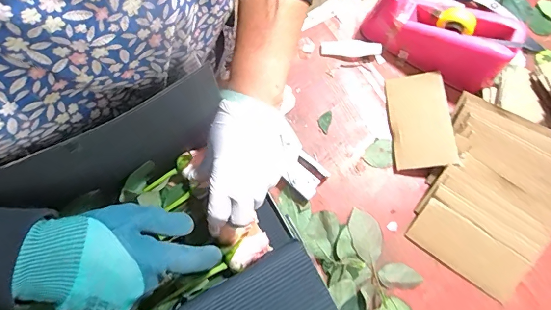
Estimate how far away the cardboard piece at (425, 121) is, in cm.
53.7
